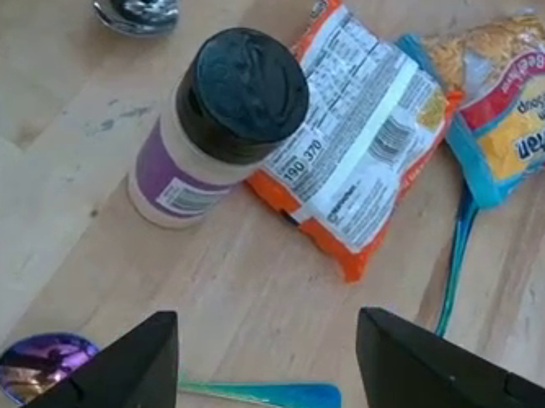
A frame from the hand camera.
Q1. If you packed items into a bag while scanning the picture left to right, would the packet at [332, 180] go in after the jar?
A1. yes

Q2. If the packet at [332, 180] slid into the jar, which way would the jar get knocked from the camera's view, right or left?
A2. left

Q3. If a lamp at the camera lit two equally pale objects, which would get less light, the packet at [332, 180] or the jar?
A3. the packet

